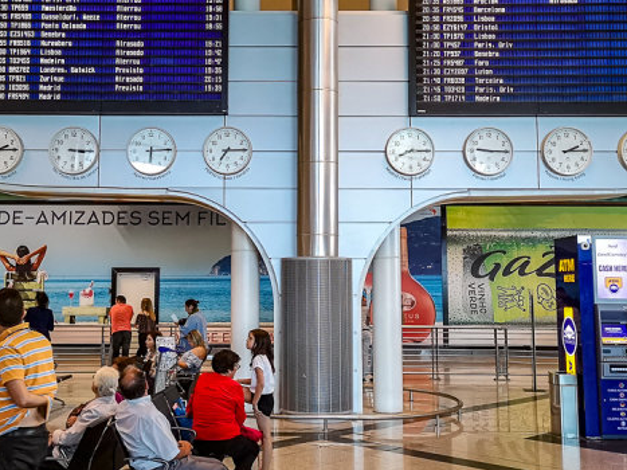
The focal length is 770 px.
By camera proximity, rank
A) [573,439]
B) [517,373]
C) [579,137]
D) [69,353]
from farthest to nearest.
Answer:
1. [69,353]
2. [517,373]
3. [579,137]
4. [573,439]

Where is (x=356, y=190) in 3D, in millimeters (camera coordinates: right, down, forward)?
(525, -559, 9454)

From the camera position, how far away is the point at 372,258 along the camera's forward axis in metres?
9.54

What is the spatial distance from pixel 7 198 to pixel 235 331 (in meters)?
10.6

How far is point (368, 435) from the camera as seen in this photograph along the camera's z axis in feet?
26.6

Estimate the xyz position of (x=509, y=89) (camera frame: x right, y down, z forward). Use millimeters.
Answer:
(2374, -1774, 9351)

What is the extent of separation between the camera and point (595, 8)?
30.8ft

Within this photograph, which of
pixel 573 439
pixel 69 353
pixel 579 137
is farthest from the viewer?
pixel 69 353

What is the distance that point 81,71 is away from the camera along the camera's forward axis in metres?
9.02

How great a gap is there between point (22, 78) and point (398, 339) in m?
5.55

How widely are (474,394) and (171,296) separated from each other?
28.7ft

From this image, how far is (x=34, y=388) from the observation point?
3584mm

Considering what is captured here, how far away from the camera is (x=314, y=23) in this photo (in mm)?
9059

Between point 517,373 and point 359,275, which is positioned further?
point 517,373

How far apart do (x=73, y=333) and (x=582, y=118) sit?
41.1ft

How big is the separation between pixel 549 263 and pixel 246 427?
14.0 meters

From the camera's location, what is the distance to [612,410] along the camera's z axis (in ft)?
26.9

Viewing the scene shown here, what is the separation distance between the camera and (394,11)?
960 centimetres

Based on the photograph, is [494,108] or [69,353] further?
[69,353]

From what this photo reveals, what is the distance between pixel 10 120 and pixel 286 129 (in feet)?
11.1

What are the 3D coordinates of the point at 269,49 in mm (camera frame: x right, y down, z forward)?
(-553, -2320, 9423)

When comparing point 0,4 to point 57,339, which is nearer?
point 0,4

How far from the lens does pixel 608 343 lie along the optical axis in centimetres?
834
